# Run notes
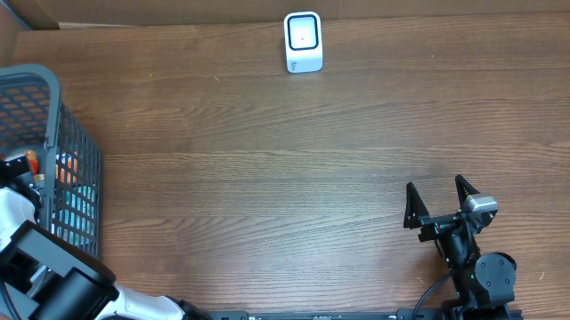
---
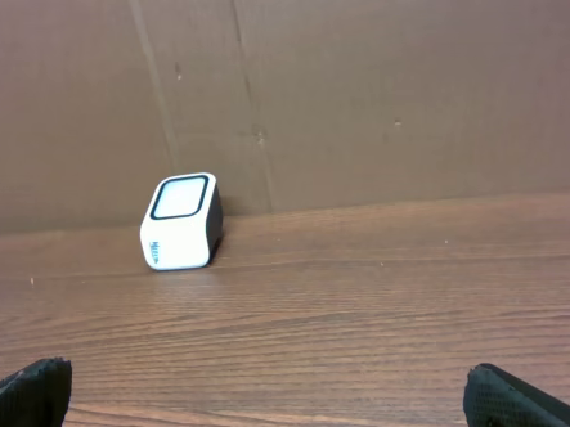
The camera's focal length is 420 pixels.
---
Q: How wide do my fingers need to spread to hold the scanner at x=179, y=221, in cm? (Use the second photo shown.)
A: 11.1 centimetres
